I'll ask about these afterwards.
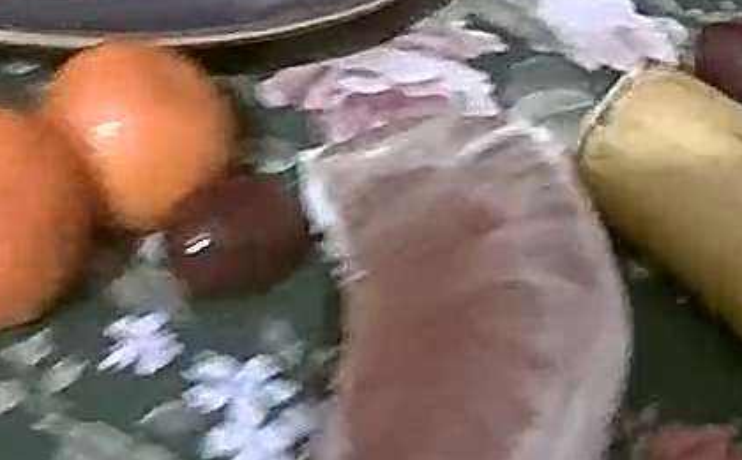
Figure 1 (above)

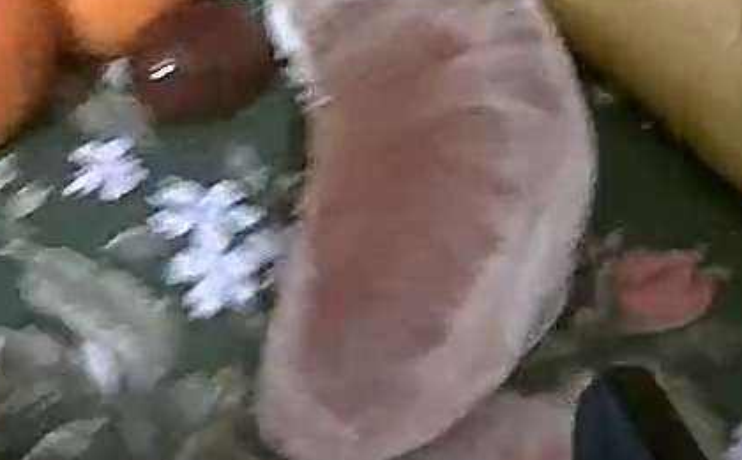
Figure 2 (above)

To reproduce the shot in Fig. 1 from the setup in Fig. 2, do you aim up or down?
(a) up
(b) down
a
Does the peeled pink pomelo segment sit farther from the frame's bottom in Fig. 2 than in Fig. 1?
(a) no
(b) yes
b
